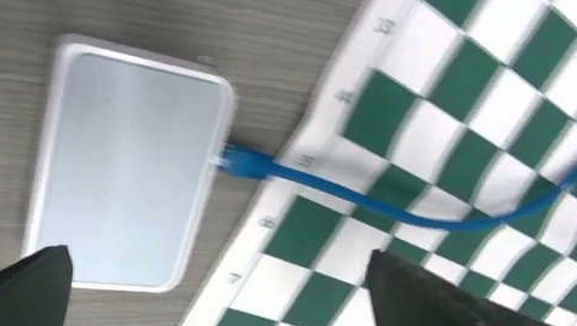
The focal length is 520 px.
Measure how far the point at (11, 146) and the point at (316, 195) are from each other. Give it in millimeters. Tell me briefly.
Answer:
I'd say 150 millimeters.
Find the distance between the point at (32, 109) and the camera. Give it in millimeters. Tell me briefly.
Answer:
It's about 203 millimeters away.
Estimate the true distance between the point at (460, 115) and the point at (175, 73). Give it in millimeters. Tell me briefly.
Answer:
approx 168 millimeters
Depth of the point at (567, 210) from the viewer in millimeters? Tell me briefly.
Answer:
About 372 millimeters.
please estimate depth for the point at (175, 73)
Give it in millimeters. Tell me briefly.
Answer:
I'd estimate 200 millimeters.
